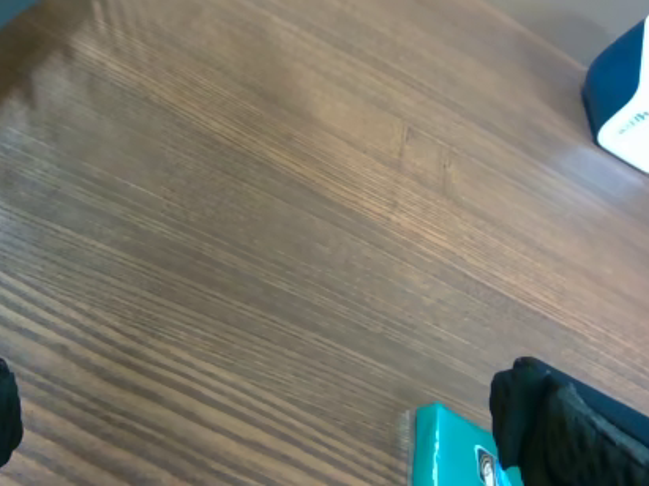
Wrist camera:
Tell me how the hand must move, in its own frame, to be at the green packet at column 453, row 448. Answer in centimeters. Shift 8.1cm right, 11.6cm down and 7.7cm forward.
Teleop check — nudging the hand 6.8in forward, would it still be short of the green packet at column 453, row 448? no
